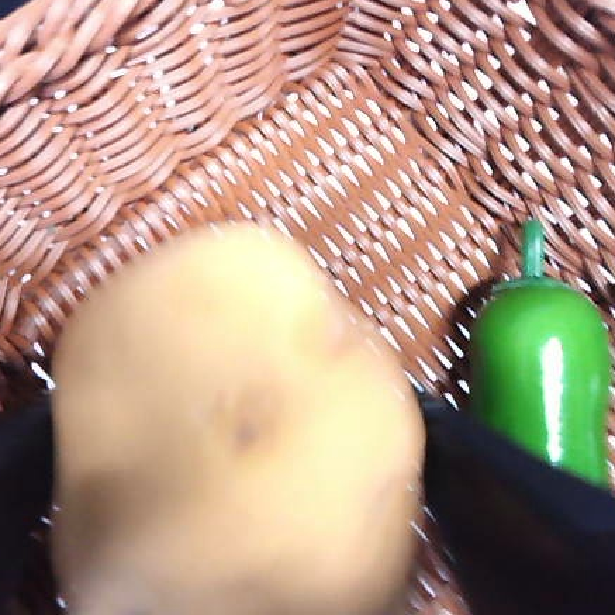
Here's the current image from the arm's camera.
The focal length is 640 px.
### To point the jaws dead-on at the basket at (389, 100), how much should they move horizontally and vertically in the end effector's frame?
right 2.1in; up 2.0in

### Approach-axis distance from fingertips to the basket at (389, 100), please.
4.3in

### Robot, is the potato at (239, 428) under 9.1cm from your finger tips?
yes

